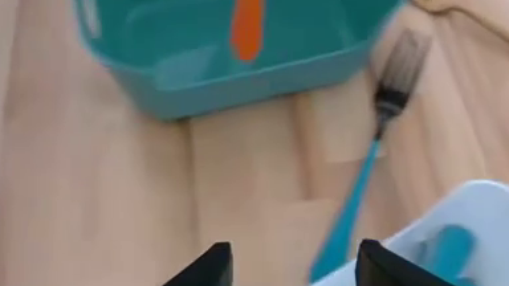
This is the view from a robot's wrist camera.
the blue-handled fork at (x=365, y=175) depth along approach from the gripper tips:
18 cm
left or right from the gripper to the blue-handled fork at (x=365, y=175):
Right
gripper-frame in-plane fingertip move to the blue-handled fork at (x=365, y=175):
6 cm to the right, 4 cm down
